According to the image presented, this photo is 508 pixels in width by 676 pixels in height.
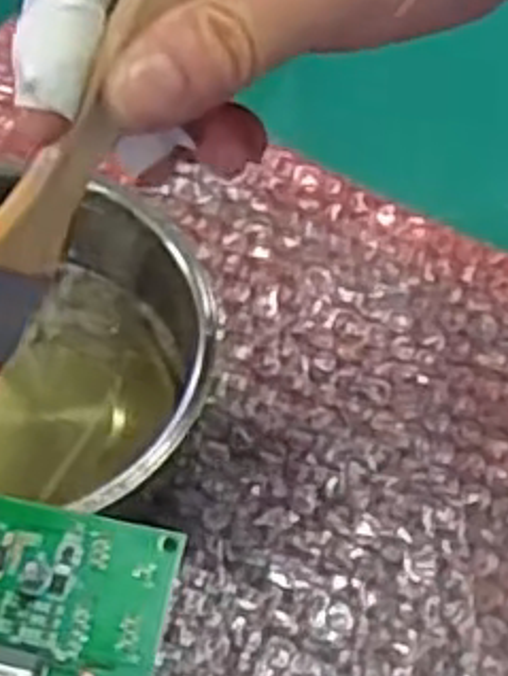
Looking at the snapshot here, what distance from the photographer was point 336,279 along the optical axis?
1.482 ft

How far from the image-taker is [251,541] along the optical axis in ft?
1.319

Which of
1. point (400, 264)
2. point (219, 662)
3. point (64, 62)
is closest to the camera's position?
point (64, 62)

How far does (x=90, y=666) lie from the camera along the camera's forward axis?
27.8cm

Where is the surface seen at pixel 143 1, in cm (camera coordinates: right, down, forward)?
(-2.2, -6.7, 24.1)

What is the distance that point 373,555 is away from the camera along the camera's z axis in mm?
401

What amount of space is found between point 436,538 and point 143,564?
144mm

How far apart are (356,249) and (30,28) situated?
239 mm

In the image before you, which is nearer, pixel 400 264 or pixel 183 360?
pixel 183 360

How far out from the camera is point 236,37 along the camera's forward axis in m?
0.241

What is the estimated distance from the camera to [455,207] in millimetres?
467

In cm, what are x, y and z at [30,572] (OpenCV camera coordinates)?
(-5.3, 5.5, 28.6)

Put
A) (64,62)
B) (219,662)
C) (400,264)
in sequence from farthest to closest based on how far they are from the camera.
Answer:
(400,264) → (219,662) → (64,62)

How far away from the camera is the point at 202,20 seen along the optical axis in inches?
9.50

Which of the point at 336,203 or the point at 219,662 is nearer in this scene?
the point at 219,662

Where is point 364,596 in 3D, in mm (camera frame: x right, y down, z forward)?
(36, 85, 394)

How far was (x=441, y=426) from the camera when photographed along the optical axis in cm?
42.2

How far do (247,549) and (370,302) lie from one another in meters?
0.106

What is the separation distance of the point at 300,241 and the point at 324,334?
0.135 feet

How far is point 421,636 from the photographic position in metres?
0.387

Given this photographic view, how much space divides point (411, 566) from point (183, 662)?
0.081 m

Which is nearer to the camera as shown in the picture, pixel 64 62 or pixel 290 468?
pixel 64 62

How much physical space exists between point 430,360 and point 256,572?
101 millimetres
